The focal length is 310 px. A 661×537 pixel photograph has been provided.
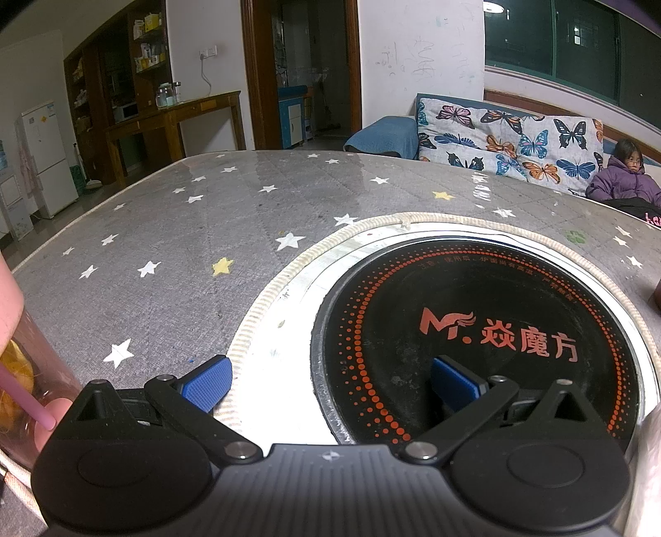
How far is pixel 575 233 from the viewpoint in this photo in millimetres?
255

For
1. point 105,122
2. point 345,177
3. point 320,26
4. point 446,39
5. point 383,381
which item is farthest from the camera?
point 320,26

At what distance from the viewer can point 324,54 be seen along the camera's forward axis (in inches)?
129.21

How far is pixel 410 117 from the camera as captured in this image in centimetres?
159.0

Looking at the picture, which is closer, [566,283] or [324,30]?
[566,283]

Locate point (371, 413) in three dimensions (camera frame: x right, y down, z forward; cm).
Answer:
(2.0, 5.9, 13.6)

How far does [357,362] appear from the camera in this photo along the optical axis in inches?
6.33

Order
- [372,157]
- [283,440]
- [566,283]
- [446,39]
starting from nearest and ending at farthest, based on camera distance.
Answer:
[283,440] < [566,283] < [372,157] < [446,39]

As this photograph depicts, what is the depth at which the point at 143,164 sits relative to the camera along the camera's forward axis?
3291 millimetres

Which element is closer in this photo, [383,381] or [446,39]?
[383,381]

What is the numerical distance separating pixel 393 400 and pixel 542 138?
1.75 meters

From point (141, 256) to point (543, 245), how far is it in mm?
383

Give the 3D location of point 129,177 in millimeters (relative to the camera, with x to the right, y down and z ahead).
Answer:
(-2452, -1358, 3035)

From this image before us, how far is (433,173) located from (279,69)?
3.43 meters

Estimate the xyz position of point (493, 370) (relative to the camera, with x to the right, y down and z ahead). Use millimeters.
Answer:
(90, 45, 148)

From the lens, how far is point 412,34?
1.32 m

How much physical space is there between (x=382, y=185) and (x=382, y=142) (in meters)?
0.92

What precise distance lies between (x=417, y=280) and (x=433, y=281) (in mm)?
12

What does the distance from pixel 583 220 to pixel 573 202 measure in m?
0.07

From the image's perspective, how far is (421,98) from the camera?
4.696ft

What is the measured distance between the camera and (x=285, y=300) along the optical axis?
20.0 centimetres

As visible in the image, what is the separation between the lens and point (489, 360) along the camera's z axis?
0.501 feet
